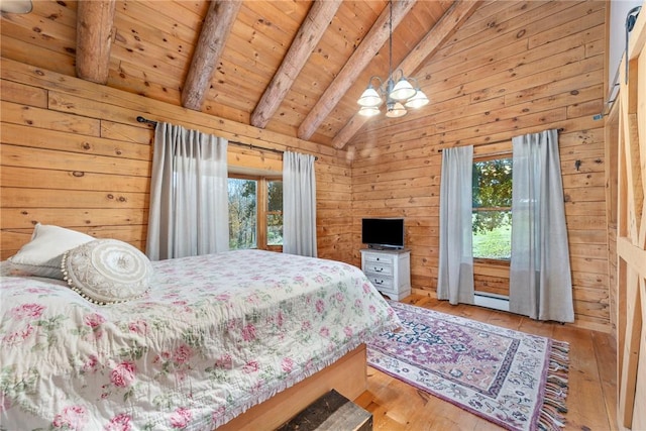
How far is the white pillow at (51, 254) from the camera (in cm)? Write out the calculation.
Opposite edges: (7, 266), (95, 238)
Physical size ~ 41.1 cm
Apparent size = sqrt((95 - 7)**2 + (266 - 238)**2) = 92 px
Focal length ~ 260 px
Distance = focal length * physical size / apparent size = 260 * 41.1 / 92 = 116.2 cm
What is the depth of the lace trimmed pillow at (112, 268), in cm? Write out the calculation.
Opposite edges: (61, 270), (152, 270)
Physical size ~ 38.4 cm
Apparent size = 152 - 61 = 91 px
Distance = focal length * physical size / apparent size = 260 * 38.4 / 91 = 109.7 cm
